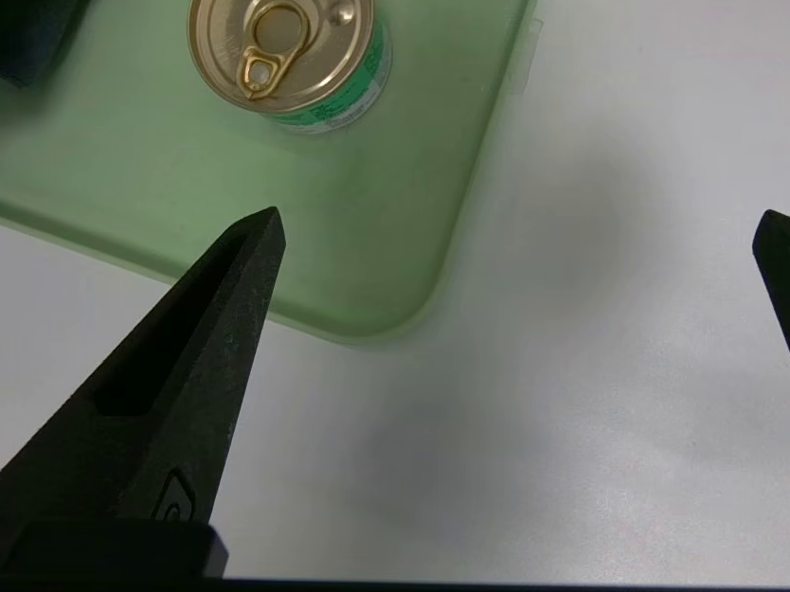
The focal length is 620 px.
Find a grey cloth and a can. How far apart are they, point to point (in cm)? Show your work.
Grey cloth: pixel (23, 56), depth ≈ 23.7 cm
Can: pixel (288, 32), depth ≈ 20.8 cm
Gap across the image ≈ 11.2 cm
Depth gap = 23.7 - 20.8 = 2.9 cm
Straight-line distance = √(gap across the image² + depth gap²) = √(11.2² + 2.9²) = 11.6 cm
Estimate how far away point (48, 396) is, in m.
0.246
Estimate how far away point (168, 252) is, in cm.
24.4
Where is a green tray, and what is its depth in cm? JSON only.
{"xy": [106, 160], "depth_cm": 25.0}
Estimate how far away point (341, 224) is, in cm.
23.7
